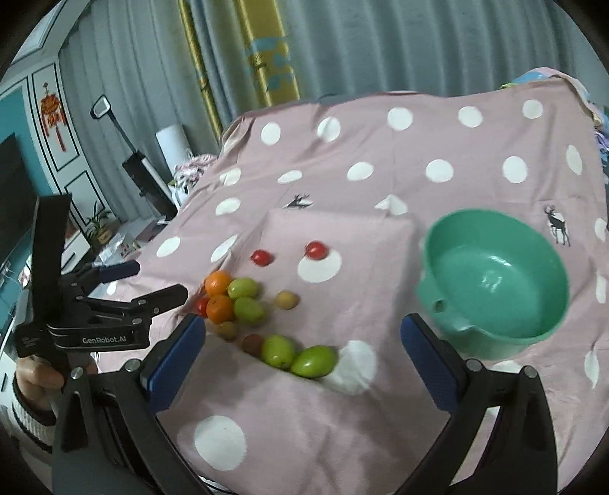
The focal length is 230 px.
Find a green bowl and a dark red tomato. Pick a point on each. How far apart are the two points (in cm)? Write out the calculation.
Green bowl: at (493, 288), depth ≈ 24.1 cm
Dark red tomato: at (316, 249), depth ≈ 36.1 cm
Difference across the image ≈ 24.9 cm
Depth difference = 36.1 - 24.1 = 12.0 cm
Straight-line distance = sqrt(difference across the image^2 + depth difference^2) = sqrt(24.9^2 + 12.0^2) = 27.6 cm
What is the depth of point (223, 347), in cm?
23.9
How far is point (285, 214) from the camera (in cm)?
44.4
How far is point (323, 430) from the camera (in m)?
0.165
